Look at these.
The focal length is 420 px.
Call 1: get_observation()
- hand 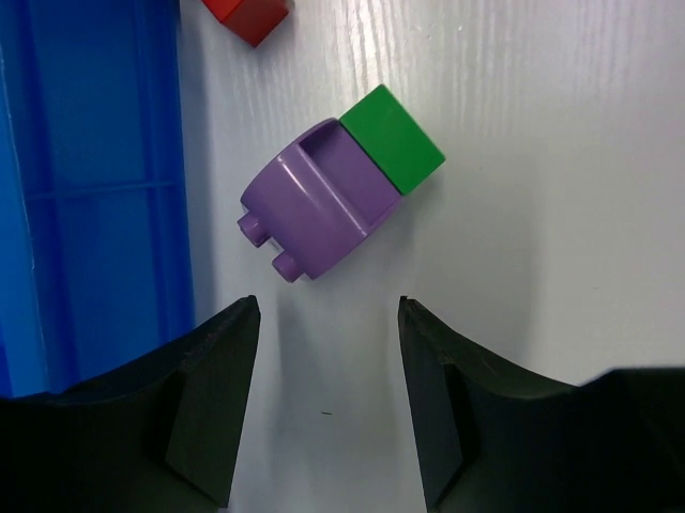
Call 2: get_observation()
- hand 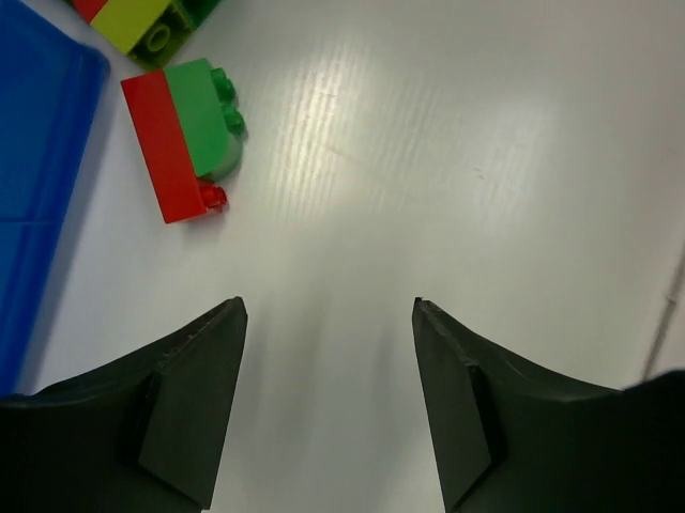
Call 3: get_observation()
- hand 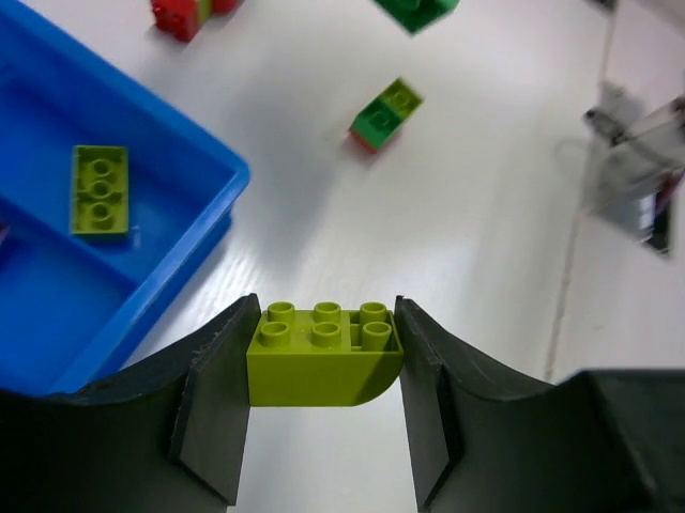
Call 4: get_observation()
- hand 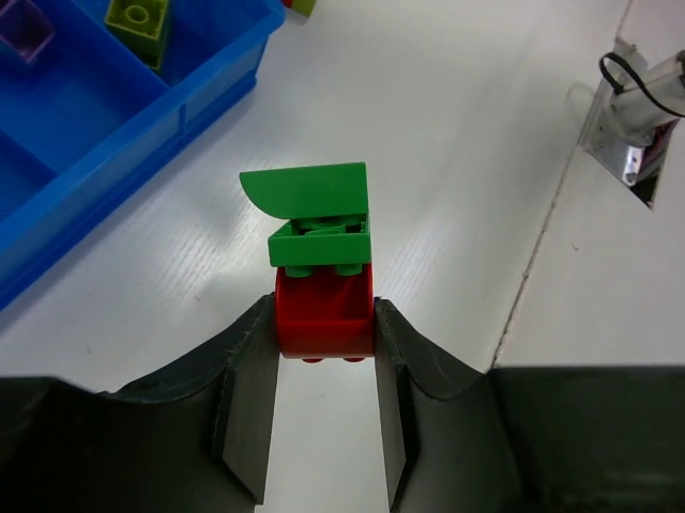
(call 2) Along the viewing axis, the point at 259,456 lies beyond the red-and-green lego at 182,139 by 49 mm.
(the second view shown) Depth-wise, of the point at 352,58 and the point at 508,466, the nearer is the point at 508,466.
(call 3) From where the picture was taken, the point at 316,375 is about 126 mm away.
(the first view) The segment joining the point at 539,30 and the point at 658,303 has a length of 112 mm.
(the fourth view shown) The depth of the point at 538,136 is 463 mm.
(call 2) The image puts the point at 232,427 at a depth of 223 mm.
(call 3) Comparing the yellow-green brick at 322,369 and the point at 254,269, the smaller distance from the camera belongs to the yellow-green brick at 322,369.
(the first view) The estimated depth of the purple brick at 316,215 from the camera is 129 mm.
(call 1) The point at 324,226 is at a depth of 129 mm.
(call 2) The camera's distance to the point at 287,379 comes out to 222 mm.
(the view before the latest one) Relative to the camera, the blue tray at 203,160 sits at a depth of 257 mm.
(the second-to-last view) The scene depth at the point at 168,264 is 222 mm.
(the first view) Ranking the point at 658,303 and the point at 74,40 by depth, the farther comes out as the point at 658,303.
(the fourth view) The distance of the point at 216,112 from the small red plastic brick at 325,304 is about 239 mm.
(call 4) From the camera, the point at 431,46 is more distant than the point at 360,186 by 275 mm.
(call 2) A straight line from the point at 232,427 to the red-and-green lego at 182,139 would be 149 mm long.
